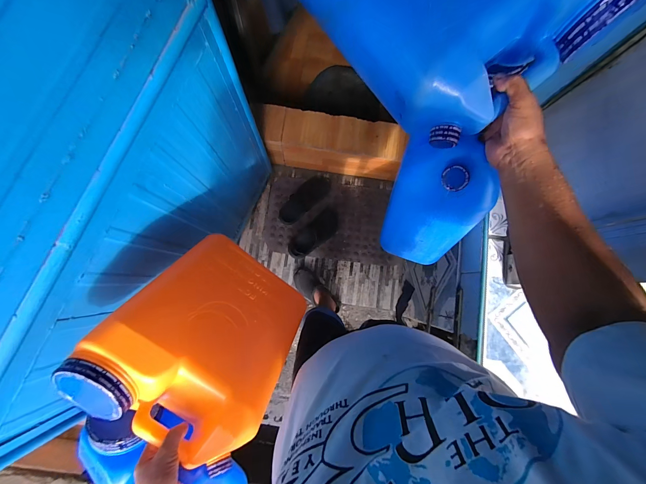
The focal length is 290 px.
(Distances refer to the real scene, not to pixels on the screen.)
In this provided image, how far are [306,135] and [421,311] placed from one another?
2.759 ft

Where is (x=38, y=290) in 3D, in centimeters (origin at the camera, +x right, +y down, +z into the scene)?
(-43.2, 7.3, 43.4)

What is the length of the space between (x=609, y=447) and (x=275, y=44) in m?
1.770

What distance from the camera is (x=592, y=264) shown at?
0.997ft

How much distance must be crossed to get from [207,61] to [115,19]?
0.794 feet

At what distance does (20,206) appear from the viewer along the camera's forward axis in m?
0.372

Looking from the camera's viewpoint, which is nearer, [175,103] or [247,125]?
[175,103]

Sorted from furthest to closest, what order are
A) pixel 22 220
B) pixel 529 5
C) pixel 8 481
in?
pixel 8 481
pixel 22 220
pixel 529 5

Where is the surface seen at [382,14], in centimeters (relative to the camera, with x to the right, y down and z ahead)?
(7.3, -28.0, 35.2)

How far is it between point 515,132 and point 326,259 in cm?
104.1

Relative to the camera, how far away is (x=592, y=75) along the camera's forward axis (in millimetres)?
588

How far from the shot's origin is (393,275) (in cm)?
136.5

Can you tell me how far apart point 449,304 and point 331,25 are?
0.779m

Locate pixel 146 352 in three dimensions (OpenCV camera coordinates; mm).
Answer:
(-285, 179, 462)

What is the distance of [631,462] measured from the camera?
0.155 m

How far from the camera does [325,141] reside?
1177mm

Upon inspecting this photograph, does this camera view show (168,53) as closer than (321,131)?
Yes

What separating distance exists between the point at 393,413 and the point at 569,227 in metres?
0.280

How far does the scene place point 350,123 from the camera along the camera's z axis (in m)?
1.206

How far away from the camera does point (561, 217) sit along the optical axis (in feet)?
1.069

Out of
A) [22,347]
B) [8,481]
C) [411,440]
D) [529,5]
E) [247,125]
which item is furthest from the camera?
[8,481]

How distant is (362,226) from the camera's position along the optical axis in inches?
56.52

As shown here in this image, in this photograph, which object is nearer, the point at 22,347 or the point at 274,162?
the point at 22,347
